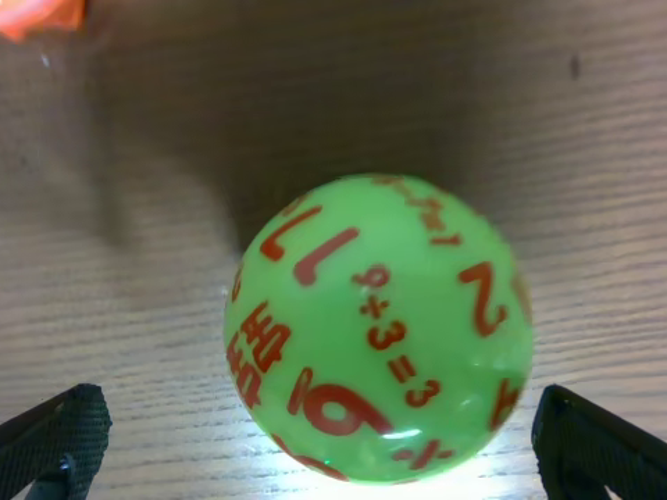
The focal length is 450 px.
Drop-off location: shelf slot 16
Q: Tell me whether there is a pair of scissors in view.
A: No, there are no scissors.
Q: What is the depth value of the surface at (x=35, y=209)?
A: 125 millimeters
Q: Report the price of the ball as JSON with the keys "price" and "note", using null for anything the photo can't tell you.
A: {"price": null, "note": "The photo doesn't show what the ball cost, so I can't tell."}
Q: checking depth order, the surface at (x=402, y=49) or the green ball @ (x=378, y=327) nearer the camera?
A: the green ball @ (x=378, y=327)
Q: Depth reading at the surface at (x=485, y=163)?
A: 131 millimeters
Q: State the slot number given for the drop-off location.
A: The drop-off location is shelf slot 16.
Q: Tell me which of the surface at (x=125, y=464) and the surface at (x=546, y=47) is more distant from the lens.
A: the surface at (x=125, y=464)
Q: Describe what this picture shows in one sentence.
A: A green ball printed with red numbers, sums and other characters sits on a wood-grain surface between two dark gripper fingers, with part of an orange-red object at the top left corner.
